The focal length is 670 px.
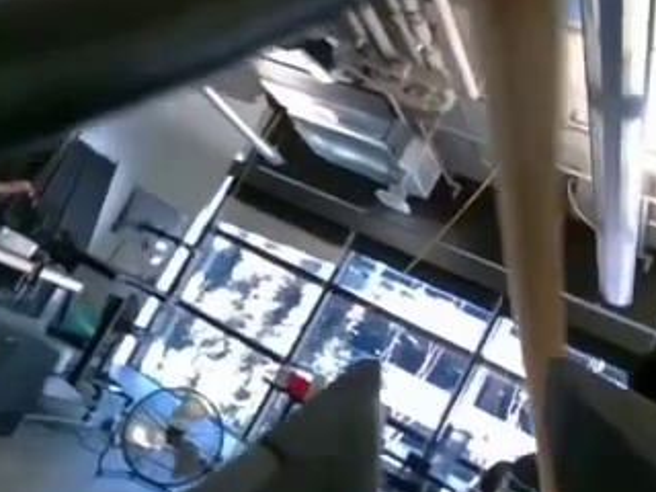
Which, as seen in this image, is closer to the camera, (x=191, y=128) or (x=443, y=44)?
(x=443, y=44)

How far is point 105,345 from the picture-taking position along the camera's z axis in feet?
15.734

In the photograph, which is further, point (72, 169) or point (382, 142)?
point (382, 142)

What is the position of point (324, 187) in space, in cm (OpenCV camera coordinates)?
(-0.6, -46.7, 542.5)

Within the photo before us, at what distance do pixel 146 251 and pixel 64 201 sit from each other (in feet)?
3.331

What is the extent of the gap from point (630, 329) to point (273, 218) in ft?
9.309

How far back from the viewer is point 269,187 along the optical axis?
218.00 inches

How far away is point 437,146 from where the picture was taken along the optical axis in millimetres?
5072

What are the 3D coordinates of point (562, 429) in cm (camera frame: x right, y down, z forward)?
(3.4, 2.6, 9.1)

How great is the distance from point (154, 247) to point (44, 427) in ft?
4.935

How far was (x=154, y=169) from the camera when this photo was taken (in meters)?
5.106

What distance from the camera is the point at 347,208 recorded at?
532.7cm

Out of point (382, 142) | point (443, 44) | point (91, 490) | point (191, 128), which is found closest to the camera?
point (91, 490)

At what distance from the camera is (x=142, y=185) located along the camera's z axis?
5038mm

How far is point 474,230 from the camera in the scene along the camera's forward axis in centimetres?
506.2

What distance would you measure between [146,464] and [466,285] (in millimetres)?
2514

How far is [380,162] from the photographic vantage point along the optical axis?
507.9 cm

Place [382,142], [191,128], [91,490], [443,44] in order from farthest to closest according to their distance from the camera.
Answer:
[191,128]
[382,142]
[443,44]
[91,490]

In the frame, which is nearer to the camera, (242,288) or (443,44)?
(443,44)

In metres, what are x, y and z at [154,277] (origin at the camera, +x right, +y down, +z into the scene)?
(-1.248, 0.238, 5.049)

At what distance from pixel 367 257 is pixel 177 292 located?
1.477 m

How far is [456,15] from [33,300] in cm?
277.3

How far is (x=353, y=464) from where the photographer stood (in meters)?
0.076
